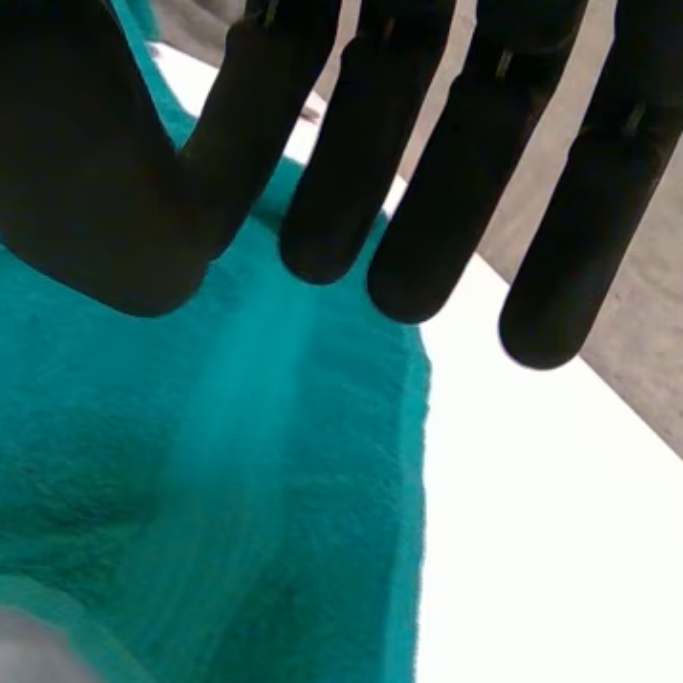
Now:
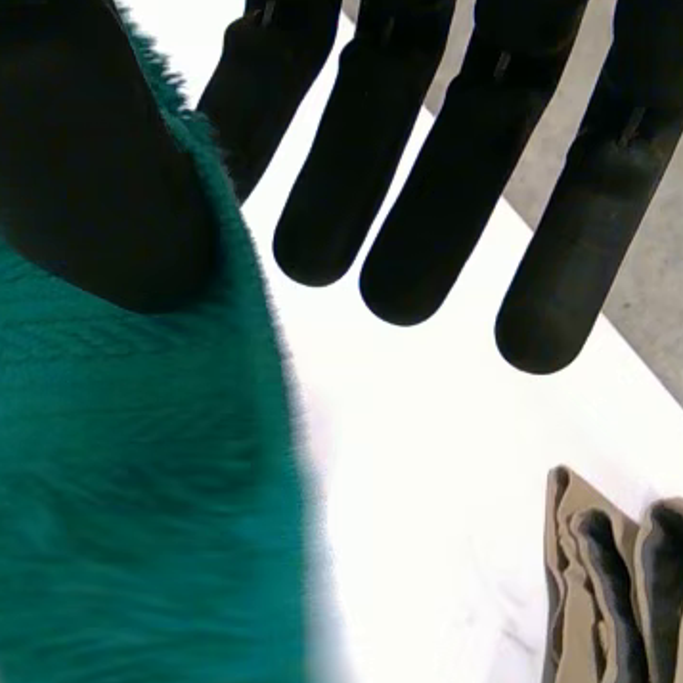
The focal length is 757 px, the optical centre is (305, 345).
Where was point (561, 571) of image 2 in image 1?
out of view
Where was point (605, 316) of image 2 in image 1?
out of view
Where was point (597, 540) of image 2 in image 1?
out of view
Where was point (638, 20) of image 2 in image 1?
on the gripper
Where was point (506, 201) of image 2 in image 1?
out of view
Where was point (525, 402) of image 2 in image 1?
out of view
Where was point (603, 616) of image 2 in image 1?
out of view
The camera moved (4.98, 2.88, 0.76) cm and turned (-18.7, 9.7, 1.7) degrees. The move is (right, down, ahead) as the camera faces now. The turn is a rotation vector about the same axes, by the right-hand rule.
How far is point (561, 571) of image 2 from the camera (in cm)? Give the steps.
In image 1: out of view, so can't triangulate
Estimated depth ≈ 31.4 cm
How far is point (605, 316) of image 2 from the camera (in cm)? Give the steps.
In image 1: out of view, so can't triangulate
Estimated depth ≈ 60.5 cm
